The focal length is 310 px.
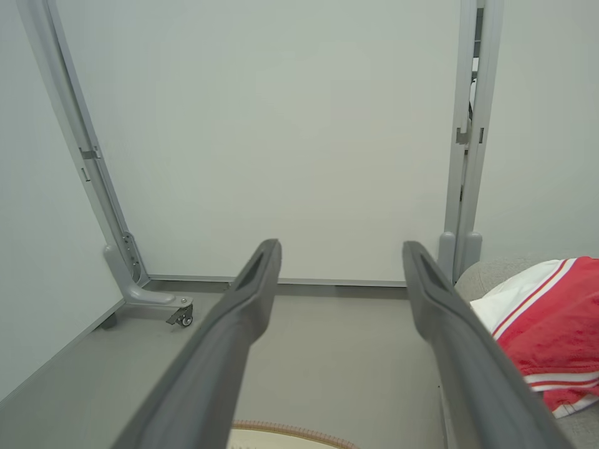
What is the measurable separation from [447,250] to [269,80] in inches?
24.28

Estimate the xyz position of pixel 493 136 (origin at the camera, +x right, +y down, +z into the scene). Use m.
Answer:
(0.442, -0.200, 0.650)

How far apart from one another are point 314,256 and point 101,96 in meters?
0.718

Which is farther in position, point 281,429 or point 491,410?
point 281,429

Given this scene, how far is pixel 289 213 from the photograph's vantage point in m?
0.855

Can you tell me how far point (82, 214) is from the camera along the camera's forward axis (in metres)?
0.820

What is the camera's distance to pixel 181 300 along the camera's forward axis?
91.6 cm

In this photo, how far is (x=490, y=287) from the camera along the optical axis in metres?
0.401

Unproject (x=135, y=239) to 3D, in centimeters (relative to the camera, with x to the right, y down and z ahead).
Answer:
(-51.8, 4.7, 102.0)

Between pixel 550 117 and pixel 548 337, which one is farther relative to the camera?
pixel 550 117

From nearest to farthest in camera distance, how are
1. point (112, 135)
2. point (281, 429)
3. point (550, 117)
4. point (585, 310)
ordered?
point (585, 310) → point (281, 429) → point (550, 117) → point (112, 135)

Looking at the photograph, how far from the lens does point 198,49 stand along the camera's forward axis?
73.9 centimetres

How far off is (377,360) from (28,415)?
81.0 centimetres

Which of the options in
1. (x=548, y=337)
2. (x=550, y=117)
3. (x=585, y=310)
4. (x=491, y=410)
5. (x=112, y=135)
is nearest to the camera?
(x=491, y=410)

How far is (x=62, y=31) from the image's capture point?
795 millimetres

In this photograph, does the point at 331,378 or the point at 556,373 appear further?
the point at 331,378

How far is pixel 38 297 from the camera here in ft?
2.363

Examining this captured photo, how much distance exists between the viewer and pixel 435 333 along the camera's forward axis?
7.7 centimetres

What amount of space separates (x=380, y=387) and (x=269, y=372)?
0.259 meters

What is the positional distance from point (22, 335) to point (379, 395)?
773 mm

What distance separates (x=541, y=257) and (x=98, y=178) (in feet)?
3.478

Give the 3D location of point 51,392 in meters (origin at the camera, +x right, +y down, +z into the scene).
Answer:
(-0.602, 0.409, 0.773)

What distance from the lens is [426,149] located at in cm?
70.3
